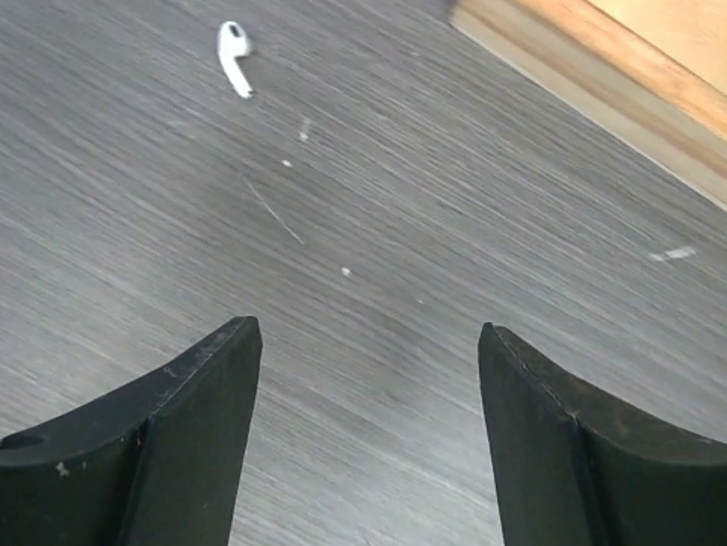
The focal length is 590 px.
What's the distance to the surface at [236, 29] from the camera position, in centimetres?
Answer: Roughly 26.4 centimetres.
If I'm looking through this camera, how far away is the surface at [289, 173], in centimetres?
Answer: Estimated at 26.8 centimetres.
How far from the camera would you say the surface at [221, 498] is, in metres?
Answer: About 0.114 metres from the camera.
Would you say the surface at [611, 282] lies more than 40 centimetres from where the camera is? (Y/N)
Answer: N.
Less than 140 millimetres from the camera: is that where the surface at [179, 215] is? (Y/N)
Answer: N.
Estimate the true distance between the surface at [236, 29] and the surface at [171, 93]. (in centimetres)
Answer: They're about 4.1 centimetres apart.
